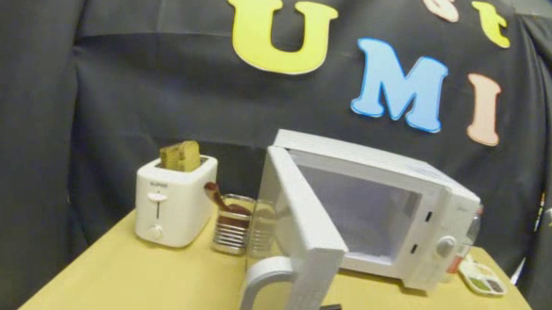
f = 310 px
- Depth to the spot at (364, 253), please. Use cm. Just the number.
= 63.4
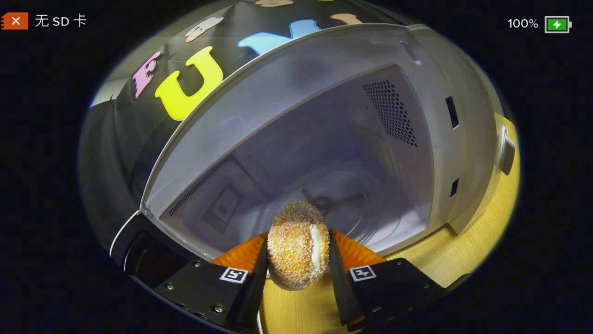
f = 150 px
- Depth to the spot at (197, 207), please. Use cm. Just the number.
= 19.4
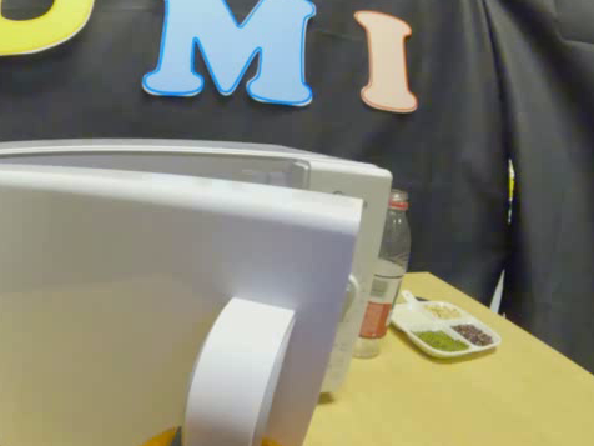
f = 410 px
- Depth to the spot at (282, 131), please. Use cm. Just the number.
= 83.8
